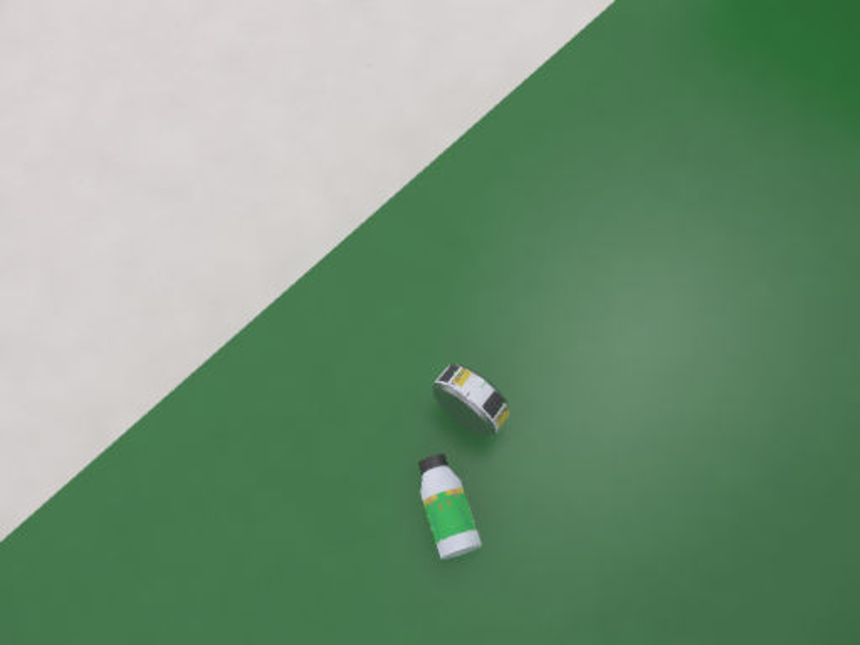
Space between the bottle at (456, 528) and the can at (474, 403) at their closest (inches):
1.7
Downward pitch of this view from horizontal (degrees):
65
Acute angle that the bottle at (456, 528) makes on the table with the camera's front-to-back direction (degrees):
17
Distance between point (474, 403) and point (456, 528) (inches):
4.9
